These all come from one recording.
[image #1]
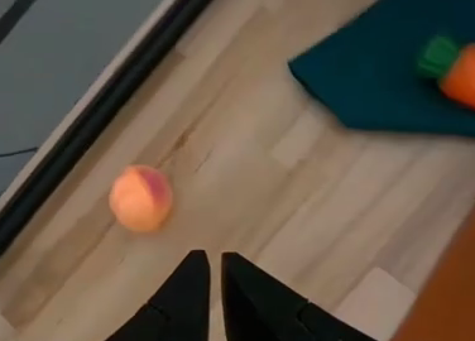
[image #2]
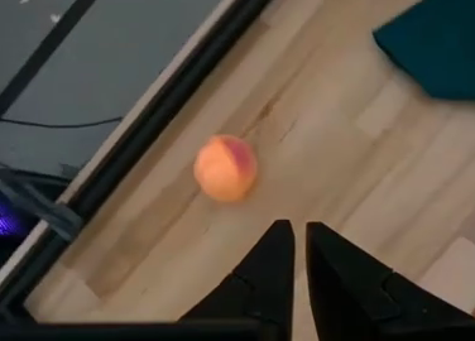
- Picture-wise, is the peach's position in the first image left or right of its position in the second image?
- Left
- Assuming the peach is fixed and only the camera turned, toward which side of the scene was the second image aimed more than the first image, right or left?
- Left
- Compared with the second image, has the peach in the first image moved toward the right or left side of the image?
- Left
